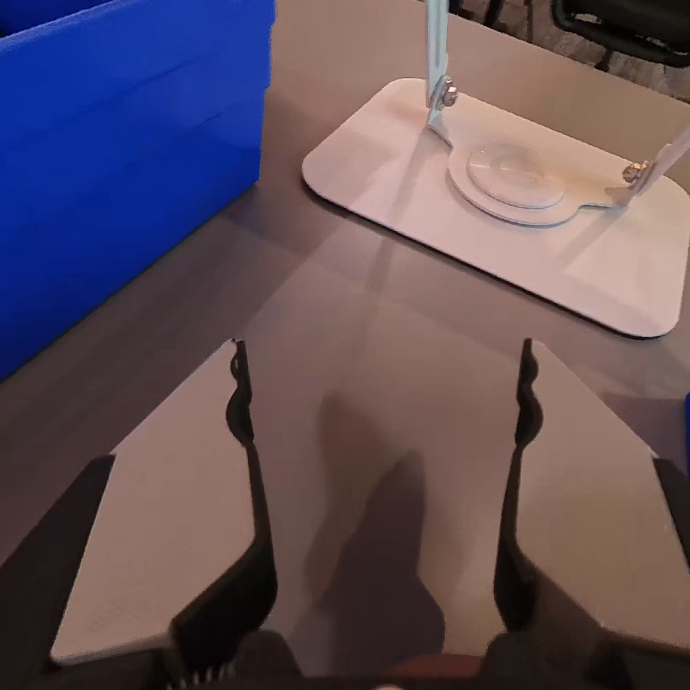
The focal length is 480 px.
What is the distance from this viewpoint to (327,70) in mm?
370

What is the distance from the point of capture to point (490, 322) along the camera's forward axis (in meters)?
0.23

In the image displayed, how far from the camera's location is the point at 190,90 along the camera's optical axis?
0.20 m

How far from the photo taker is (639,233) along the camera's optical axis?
286 millimetres

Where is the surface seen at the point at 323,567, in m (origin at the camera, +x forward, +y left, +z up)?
(0.159, 0.006, -0.077)

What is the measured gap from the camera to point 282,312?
8.93 inches

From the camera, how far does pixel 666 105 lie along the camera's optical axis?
0.41 metres

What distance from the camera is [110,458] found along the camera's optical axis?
9.1 centimetres

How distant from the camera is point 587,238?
27.7 centimetres

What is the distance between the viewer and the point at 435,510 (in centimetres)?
17.4

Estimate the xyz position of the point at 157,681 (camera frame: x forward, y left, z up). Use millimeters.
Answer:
(58, 23, -42)
